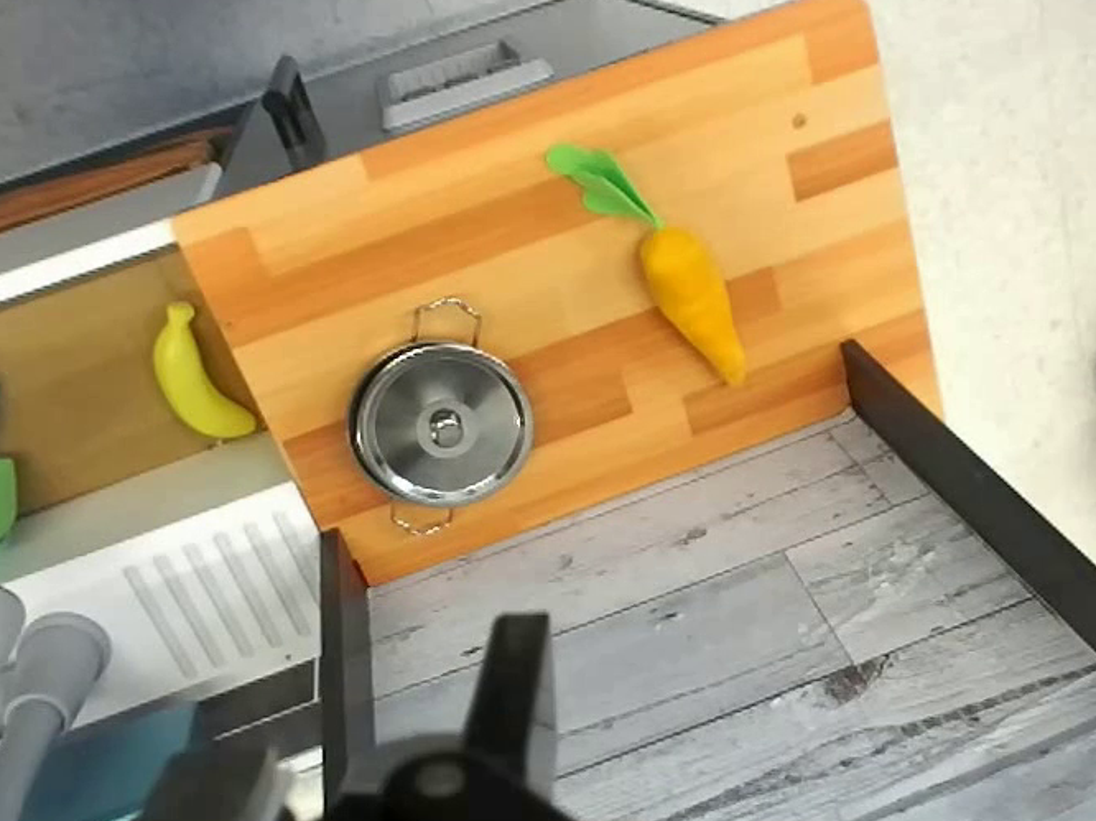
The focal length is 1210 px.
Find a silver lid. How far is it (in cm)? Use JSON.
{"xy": [446, 408], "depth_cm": 66.1}
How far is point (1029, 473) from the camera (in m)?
1.490
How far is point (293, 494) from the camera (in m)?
0.711
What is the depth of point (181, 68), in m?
1.110
